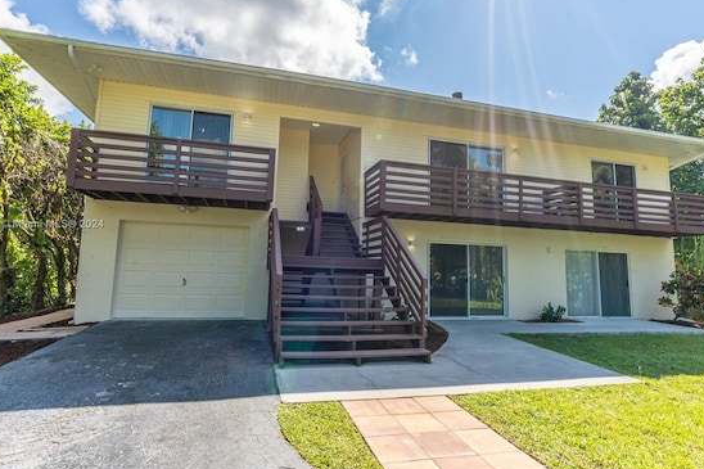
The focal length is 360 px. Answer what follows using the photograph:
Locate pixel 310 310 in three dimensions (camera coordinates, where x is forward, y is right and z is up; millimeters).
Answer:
(5112, -588, -1064)

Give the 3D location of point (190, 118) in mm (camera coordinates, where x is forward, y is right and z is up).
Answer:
(7974, -3605, 2595)

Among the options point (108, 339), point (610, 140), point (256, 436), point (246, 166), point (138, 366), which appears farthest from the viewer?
point (610, 140)

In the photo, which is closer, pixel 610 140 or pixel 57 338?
pixel 57 338

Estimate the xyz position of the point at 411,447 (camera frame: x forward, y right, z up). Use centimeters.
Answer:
(292, 48, -169)

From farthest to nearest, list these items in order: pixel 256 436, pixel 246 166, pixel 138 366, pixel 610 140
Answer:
pixel 610 140 → pixel 246 166 → pixel 138 366 → pixel 256 436

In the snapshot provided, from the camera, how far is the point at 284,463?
2643 millimetres

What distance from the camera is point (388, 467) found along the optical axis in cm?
262

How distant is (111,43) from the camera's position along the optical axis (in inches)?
254

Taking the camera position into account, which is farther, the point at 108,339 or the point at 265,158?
the point at 265,158

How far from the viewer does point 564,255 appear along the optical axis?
32.8ft

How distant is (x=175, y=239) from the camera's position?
7923 millimetres

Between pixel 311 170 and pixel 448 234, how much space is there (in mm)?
4299

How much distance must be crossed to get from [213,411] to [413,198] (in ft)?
18.8

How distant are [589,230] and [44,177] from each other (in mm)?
14082

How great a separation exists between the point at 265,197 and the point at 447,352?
446 cm

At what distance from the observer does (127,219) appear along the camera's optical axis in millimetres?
7619

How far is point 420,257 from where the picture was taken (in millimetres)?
8868

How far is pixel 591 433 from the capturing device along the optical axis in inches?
126

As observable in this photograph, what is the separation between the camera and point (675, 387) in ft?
14.9

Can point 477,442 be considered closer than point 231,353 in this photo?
Yes

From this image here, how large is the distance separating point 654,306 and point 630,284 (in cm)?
102

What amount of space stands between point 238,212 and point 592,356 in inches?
286
